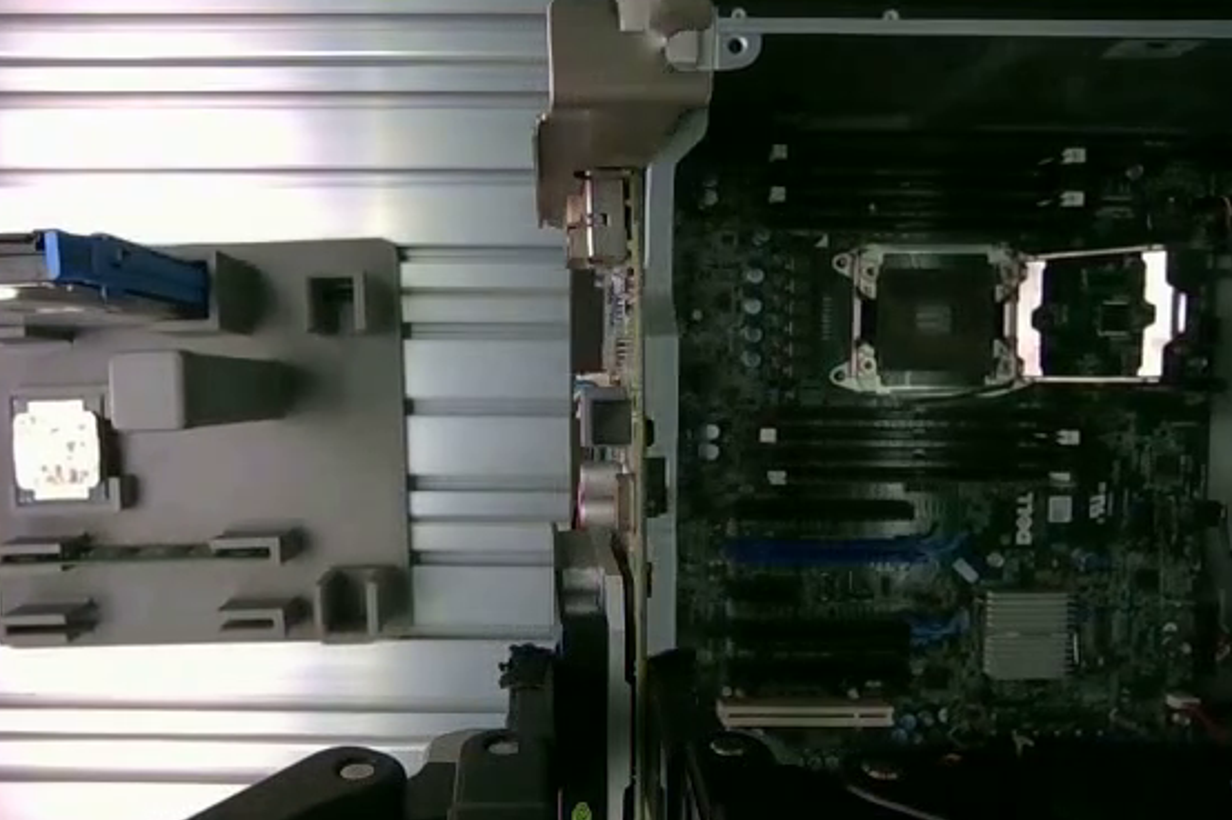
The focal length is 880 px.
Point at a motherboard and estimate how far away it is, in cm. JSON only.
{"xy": [946, 334], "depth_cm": 43.5}
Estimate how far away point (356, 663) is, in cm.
46.5
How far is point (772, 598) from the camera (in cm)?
44.5
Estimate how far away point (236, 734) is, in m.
0.467
